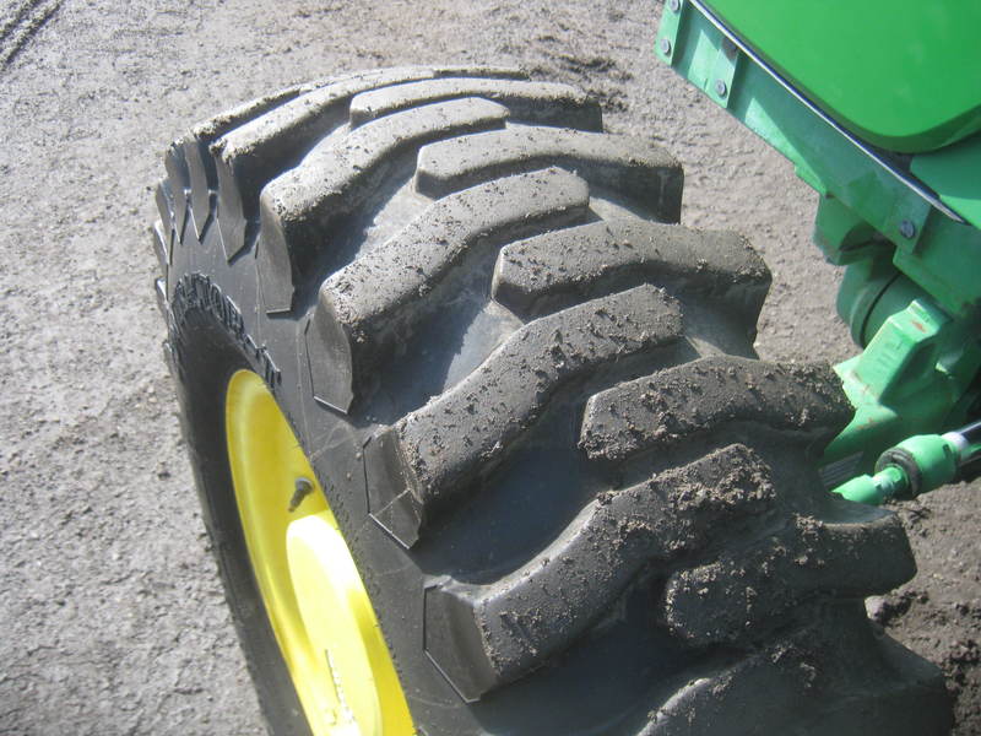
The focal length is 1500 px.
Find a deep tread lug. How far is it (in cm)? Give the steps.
Pixel: (587, 568)
Endpoints: (435, 661), (762, 463)
Size in the image = sqrt((762 - 435)^2 + (661 - 463)^2) = 382 px
True size ≈ 22.2 cm
Depth = focal length * true size / size in the image = 1500 * 22.2 / 382 = 87.2 cm
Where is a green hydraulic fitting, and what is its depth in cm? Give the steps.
Pixel: (876, 486)
Endpoints: (835, 492), (909, 480)
Size in the image = sqrt((909 - 835)^2 + (492 - 480)^2) = 75 px
True size ≈ 5.5 cm
Depth = focal length * true size / size in the image = 1500 * 5.5 / 75 = 110.0 cm
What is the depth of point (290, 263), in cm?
102.7
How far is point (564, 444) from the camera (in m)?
0.90
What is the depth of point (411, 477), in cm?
89.5
